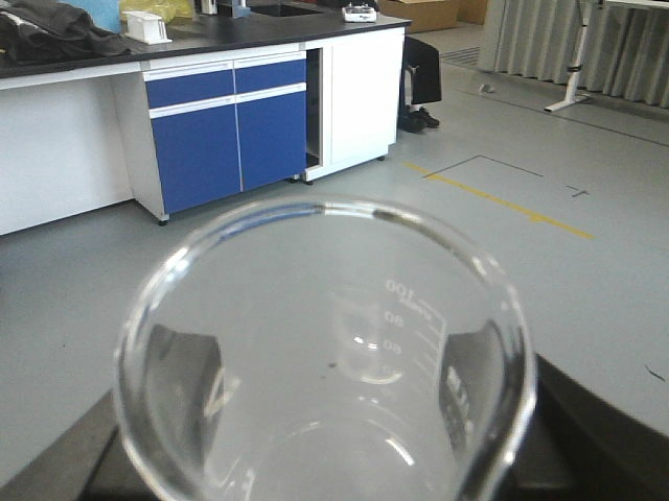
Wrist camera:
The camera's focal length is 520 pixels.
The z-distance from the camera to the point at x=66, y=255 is 209 cm.
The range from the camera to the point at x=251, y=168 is 245 cm.
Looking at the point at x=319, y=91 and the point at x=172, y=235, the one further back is the point at x=319, y=91.
